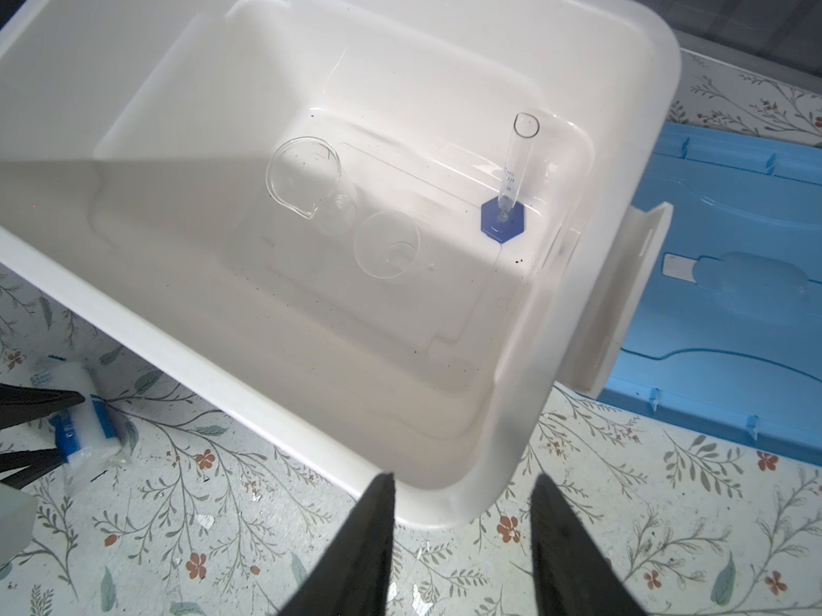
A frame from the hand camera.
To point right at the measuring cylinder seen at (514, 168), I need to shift 3.7 centimeters to the right and 4.9 centimeters up.
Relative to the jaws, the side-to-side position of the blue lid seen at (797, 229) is 29.5 centimeters to the right.
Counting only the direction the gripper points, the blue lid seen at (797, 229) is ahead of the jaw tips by 23.4 centimeters.
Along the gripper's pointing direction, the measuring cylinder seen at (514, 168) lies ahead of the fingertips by 18.6 centimeters.
